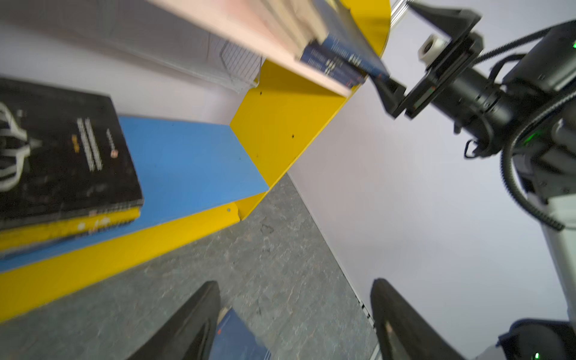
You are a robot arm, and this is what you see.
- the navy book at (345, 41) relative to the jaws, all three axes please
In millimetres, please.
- right 59 mm, up 111 mm, forward 187 mm
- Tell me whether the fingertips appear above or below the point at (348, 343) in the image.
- above
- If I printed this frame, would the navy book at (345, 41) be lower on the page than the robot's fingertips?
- no
